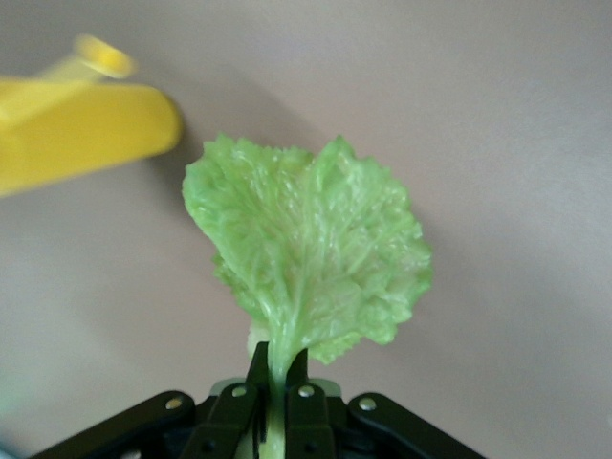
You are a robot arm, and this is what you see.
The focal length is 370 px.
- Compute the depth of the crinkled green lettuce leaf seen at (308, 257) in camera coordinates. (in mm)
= 129
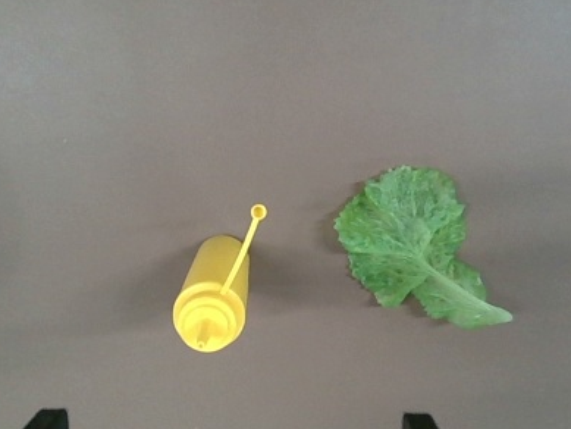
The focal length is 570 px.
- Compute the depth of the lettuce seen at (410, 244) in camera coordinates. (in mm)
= 489
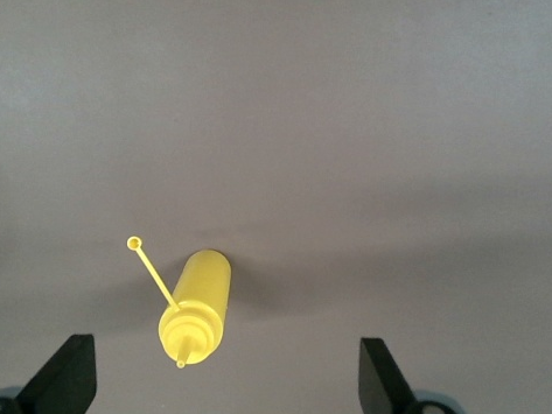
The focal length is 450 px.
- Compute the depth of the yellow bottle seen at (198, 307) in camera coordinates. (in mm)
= 335
